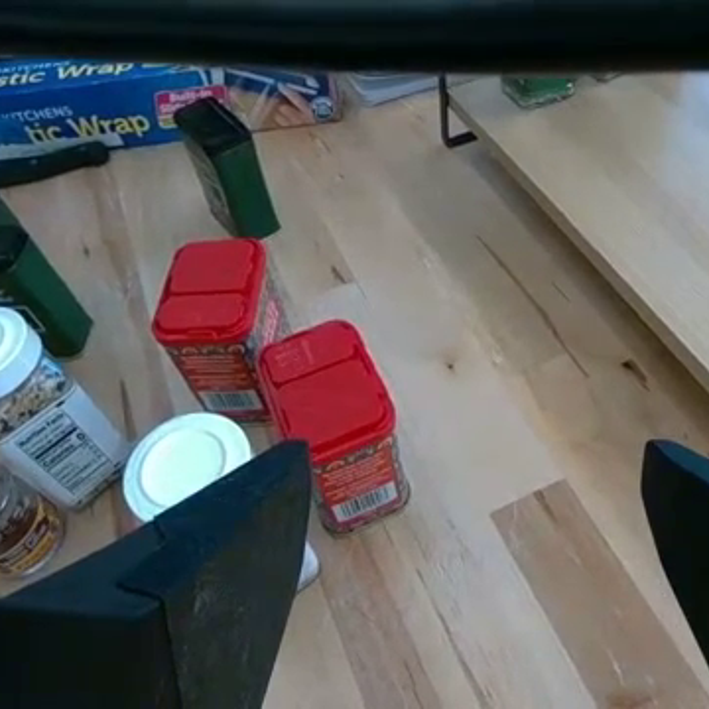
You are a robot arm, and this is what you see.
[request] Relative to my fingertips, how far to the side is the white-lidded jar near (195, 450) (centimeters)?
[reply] It's 8.9 centimeters to the left.
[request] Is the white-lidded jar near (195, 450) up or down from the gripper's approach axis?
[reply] You'd move down.
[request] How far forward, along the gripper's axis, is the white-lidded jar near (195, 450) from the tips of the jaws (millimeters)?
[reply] 101 millimeters ahead.
